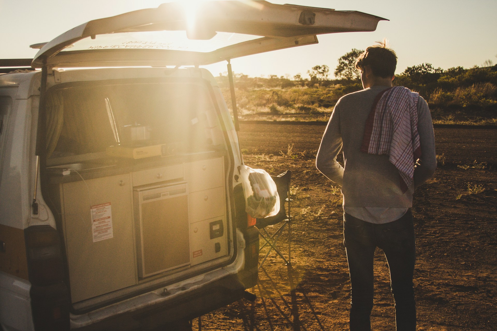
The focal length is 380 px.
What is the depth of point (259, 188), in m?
2.87
